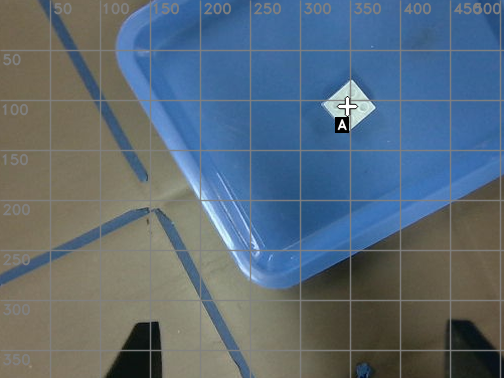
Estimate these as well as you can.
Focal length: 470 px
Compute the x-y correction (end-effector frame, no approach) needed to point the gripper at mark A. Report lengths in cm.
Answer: right by 5.2; up by 7.5
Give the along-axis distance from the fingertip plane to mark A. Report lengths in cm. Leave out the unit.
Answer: 24.5
